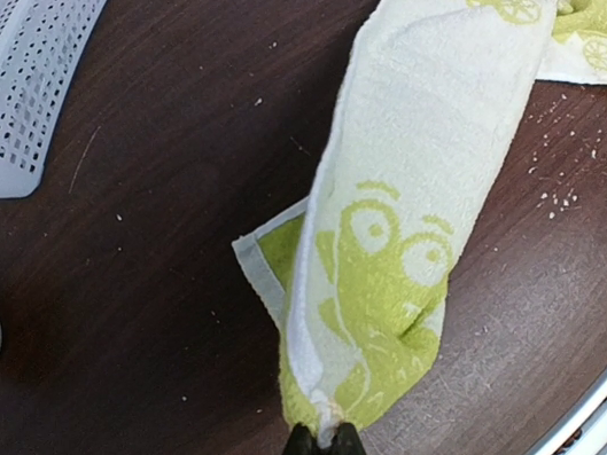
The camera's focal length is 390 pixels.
1. The spot at 277,392 closer than 40 cm to the lens?
Yes
2. Depth estimate for the spot at 472,170, please. Report lengths in cm. Number only.
20.7
3. If I'm looking through this camera, how far away is the spot at 163,300 in cm? Number only.
22.9
4. How far apart, point to point, are the spot at 522,124 and the spot at 472,170 in cm? Number only.
6.1
5. what is distance of the spot at 522,124 to the camera
Report lengths in cm. Number only.
22.2
6. Is the spot at 290,10 more distant from the camera than 20 cm?
Yes
7. How far off is the spot at 265,110 from whoever took this picture in cm? Number only.
24.4
8. How much distance separates the camera from the spot at 124,75 in cm? Number only.
26.7
